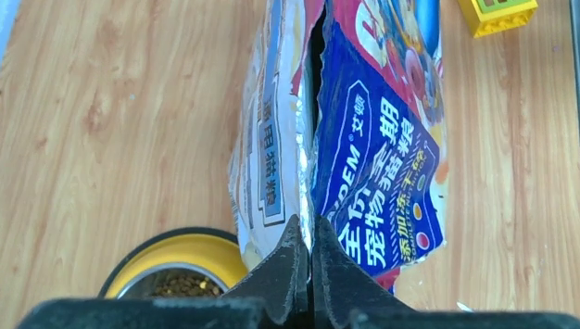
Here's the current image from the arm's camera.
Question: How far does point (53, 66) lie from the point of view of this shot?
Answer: About 536 mm from the camera.

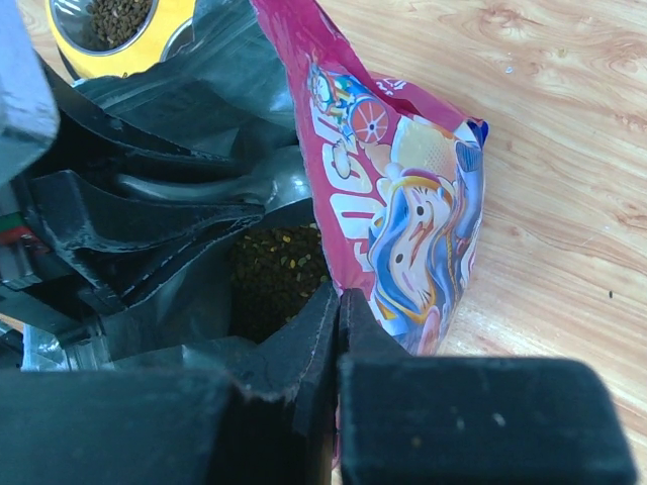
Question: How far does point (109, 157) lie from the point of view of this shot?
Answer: About 167 mm from the camera.

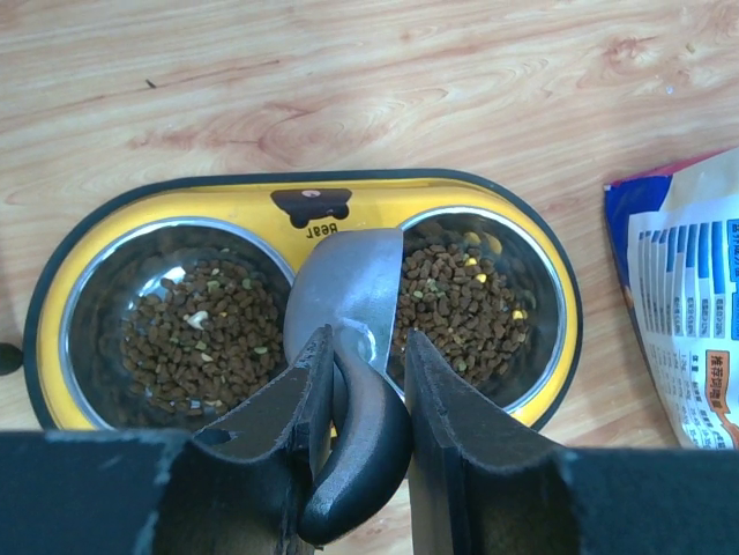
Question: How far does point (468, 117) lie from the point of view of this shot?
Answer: About 389 mm from the camera.

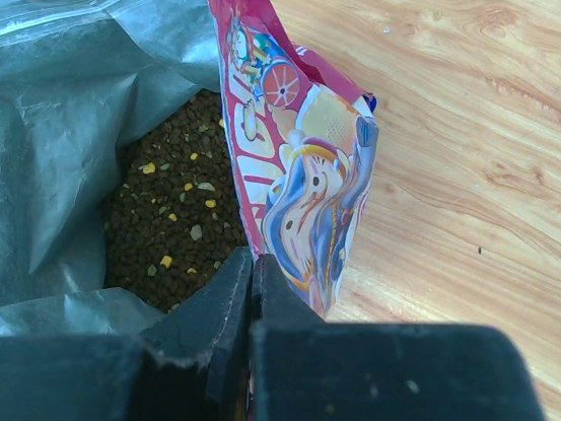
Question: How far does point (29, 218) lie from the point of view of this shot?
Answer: About 226 mm from the camera.

